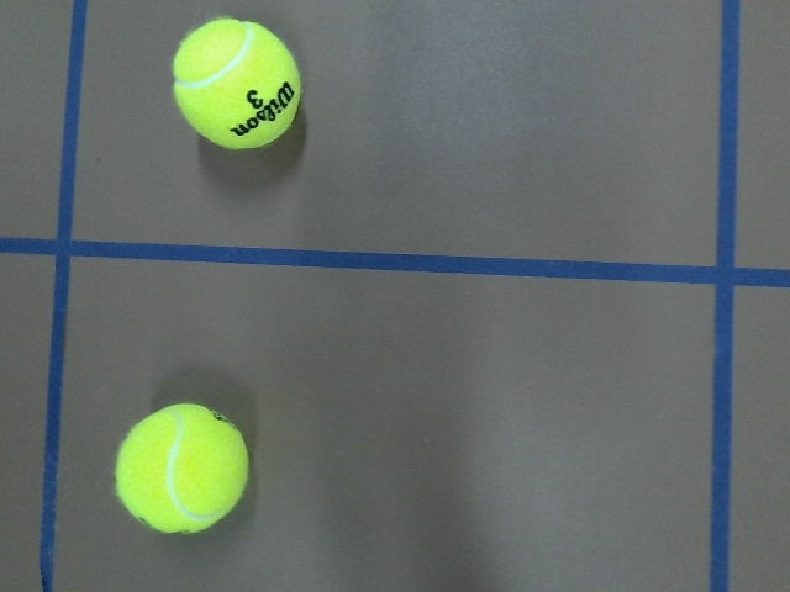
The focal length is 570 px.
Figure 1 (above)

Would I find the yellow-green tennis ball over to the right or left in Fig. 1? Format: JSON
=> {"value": "left"}
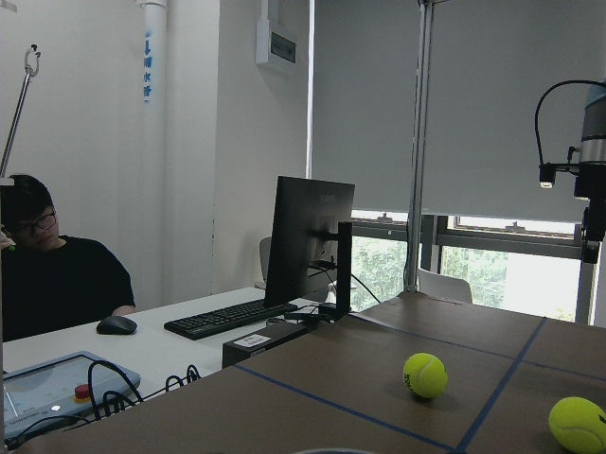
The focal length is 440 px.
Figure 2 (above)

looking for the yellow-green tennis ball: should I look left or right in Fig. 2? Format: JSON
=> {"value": "right"}
